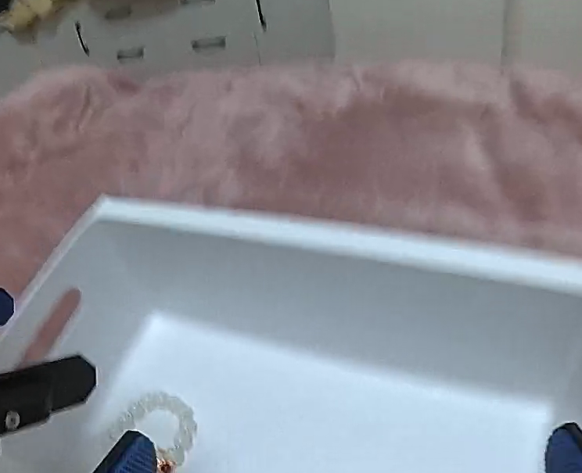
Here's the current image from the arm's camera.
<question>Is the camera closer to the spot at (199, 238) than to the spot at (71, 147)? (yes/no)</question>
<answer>yes</answer>
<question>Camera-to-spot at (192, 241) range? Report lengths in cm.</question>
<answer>25.8 centimetres</answer>
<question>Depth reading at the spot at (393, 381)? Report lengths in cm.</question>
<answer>26.3 centimetres</answer>
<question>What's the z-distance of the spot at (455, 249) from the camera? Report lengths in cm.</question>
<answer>19.7 centimetres</answer>
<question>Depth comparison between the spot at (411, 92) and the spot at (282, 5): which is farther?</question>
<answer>the spot at (282, 5)</answer>
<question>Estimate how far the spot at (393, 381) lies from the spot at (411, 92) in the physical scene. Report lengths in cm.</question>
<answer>31.9 centimetres</answer>
